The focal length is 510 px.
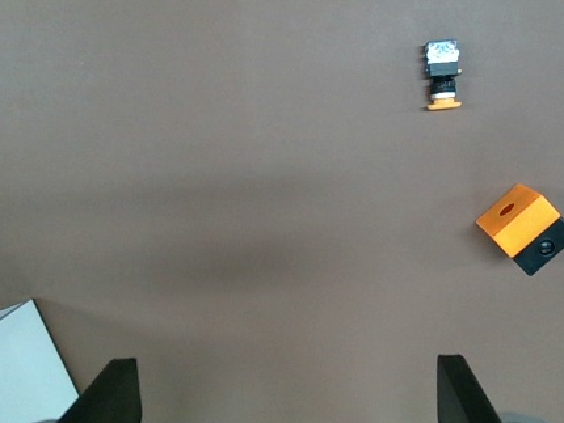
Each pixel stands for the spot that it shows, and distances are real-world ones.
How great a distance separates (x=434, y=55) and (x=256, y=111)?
220 mm

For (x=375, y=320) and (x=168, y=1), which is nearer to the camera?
(x=168, y=1)

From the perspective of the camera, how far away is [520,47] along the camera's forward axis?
56.4 cm

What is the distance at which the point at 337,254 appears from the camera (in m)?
0.649

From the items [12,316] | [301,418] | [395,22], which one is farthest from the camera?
[301,418]

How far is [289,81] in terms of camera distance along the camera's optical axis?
604mm

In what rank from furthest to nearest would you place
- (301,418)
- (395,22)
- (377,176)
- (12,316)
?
1. (301,418)
2. (12,316)
3. (377,176)
4. (395,22)

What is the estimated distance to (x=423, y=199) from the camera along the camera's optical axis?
620 millimetres

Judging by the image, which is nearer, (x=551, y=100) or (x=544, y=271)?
(x=551, y=100)

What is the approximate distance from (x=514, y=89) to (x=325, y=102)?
226mm

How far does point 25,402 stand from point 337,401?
38.3 cm

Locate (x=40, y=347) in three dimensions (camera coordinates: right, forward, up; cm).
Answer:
(-30.9, 68.5, -17.4)

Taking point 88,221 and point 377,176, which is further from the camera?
point 88,221

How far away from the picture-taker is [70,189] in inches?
26.21

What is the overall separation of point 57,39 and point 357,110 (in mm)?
373

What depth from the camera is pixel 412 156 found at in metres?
0.609

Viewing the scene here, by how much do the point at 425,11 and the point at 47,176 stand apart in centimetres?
50.9

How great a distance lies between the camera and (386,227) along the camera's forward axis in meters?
0.634

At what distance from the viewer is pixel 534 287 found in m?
0.632

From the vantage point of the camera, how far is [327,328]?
67.4 centimetres

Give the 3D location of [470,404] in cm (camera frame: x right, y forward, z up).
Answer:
(4.5, 12.0, -4.6)

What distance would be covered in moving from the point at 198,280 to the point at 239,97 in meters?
0.243

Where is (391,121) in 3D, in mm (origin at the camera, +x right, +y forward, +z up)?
(133, 601, 110)
